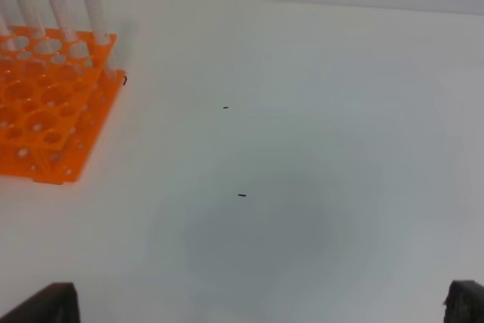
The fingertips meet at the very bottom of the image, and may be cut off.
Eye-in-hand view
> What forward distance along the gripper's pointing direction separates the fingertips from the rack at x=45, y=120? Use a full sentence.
The remaining forward travel before the fingers are even with the rack at x=45, y=120 is 0.349 m.
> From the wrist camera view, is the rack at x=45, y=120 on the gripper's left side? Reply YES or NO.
YES
